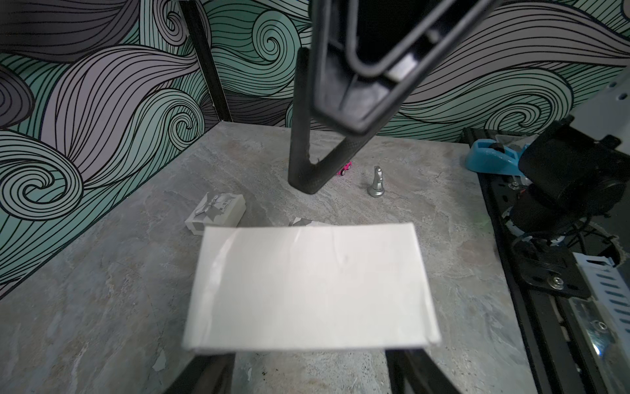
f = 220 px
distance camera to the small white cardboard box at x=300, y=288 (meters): 0.062
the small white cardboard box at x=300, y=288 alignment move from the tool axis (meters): 0.003 to the left, 0.039 up
